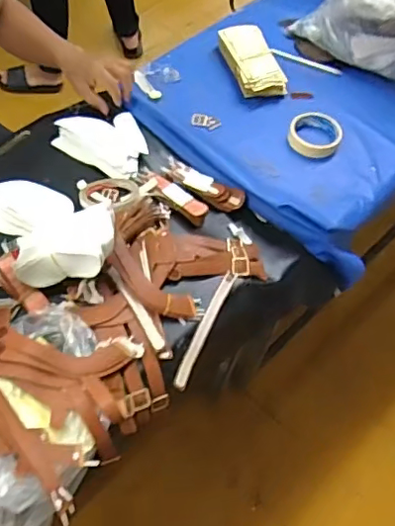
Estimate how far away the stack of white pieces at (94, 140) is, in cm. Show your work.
Edge pixels: (51, 145), (147, 145)
Physical size ≈ 17.3 cm
Size in the image = 147 − 51 = 96 px
Focal length ≈ 570 px
Depth = focal length × physical size ÷ size in the image = 570 × 17.3 ÷ 96 = 102.7 cm
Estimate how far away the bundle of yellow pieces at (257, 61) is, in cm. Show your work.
Edge pixels: (233, 26), (270, 96)
Physical size ≈ 15.4 cm
Size in the image = √((270 − 233)² + (96 − 26)²) = 79 px
Depth = focal length × physical size ÷ size in the image = 570 × 15.4 ÷ 79 = 111.1 cm
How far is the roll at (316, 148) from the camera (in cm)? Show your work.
Edge pixels: (286, 136), (343, 136)
Physical size ≈ 10.2 cm
Size in the image = 343 − 286 = 57 px
Depth = focal length × physical size ÷ size in the image = 570 × 10.2 ÷ 57 = 102.0 cm
